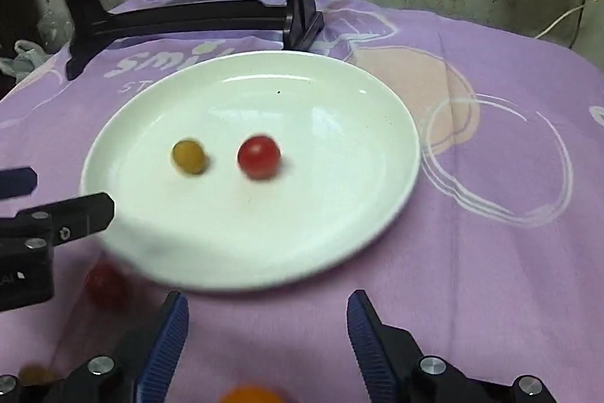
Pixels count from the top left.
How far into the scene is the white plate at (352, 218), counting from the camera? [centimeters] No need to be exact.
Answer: About 22 cm.
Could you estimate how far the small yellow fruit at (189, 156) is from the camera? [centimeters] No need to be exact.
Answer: It's roughly 26 cm from the lens.
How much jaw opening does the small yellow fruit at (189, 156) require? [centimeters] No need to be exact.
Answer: 3 cm, roughly.
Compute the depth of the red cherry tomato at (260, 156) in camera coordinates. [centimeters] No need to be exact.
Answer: 24 cm from the camera.
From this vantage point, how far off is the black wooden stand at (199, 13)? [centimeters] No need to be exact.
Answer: Somewhere near 40 cm.
